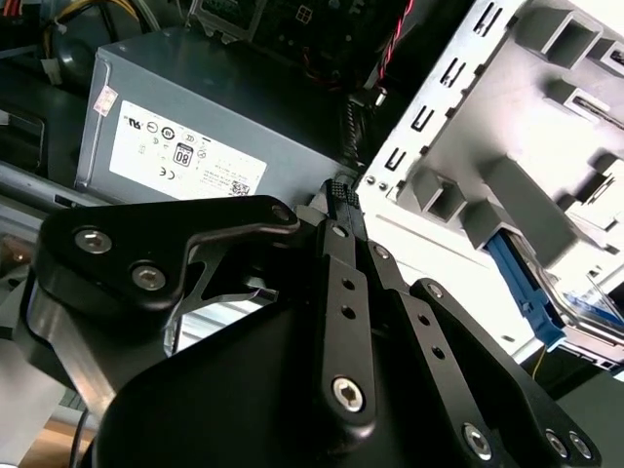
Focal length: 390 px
[request] From the camera, how far is the disk seen at (575, 301) in millimeters? Digits only.
[reply] 298
[request] Could you estimate how far pixel (372, 155) is from the camera in millimeters? Digits only.
[reply] 188
[request] Along the viewing direction, how far away is pixel (595, 377) in millimeters? Digits only.
[reply] 1685
[request] Please tell me the depth of pixel (154, 160) as seen from the camera. Give it in millimeters. Digits only.
[reply] 206
[request] Tell me how far into the scene pixel (599, 372) sits, measured from the camera. Give it in millimeters. Digits only.
[reply] 1673
[request] Who's farther from the camera here, pixel (621, 196) or pixel (198, 137)?
[reply] pixel (621, 196)
[request] Give me the range from the camera to pixel (294, 146). Give it in millimeters. Digits only.
[reply] 199
